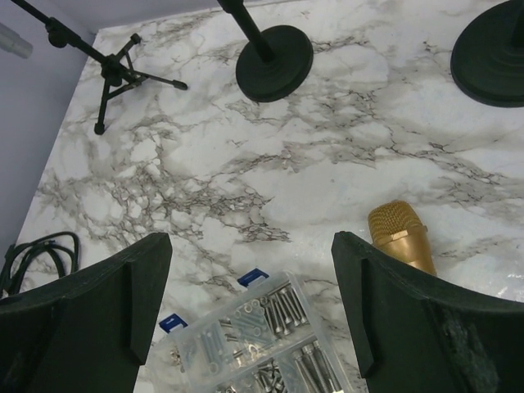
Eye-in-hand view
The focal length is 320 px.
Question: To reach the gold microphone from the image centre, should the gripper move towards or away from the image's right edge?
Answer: Towards

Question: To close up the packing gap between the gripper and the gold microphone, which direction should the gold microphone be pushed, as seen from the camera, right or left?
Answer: Left

